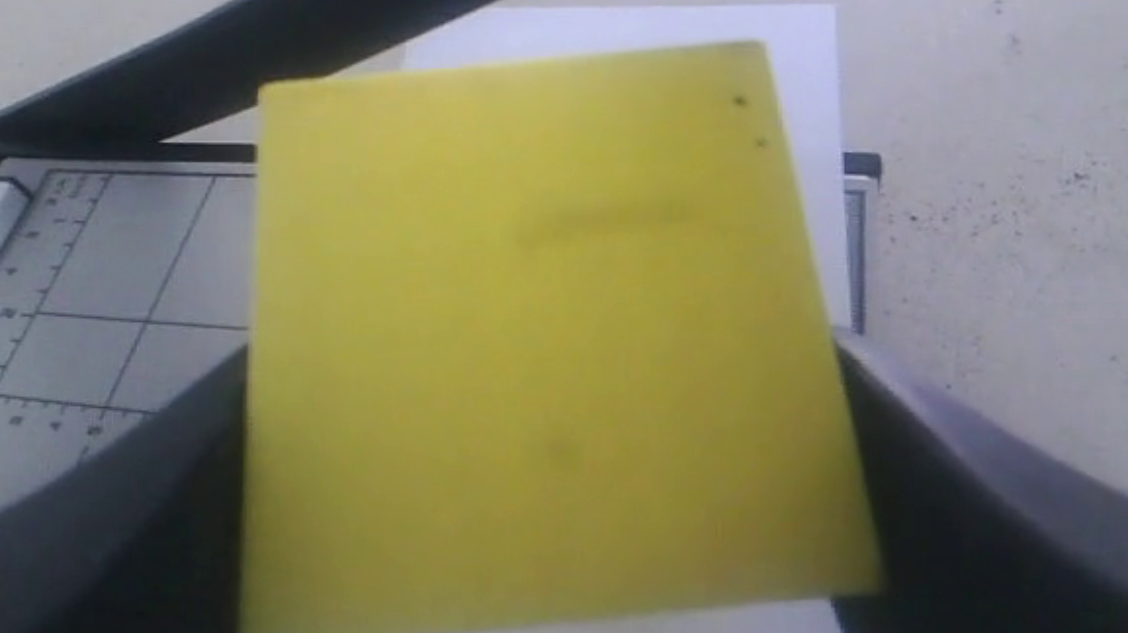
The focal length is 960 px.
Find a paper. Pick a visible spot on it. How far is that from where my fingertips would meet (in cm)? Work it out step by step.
Where the fingertips would meet: at (564, 437), depth ~ 12.0 cm
Paper: at (544, 399), depth ~ 9.8 cm
Forward = object depth - fingertip depth = 9.8 - 12.0 = -2.2 cm
Right of the fingertips ~ -0.2 cm
Down from the fingertips ~ -1.0 cm
Total distance = sqrt(forward**2 + right**2 + down**2) = sqrt((-2.2)**2 + (-0.2)**2 + (-1.0)**2) = 2.4 cm
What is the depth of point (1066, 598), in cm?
6.2
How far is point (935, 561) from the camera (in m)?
0.072
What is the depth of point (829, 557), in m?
0.090
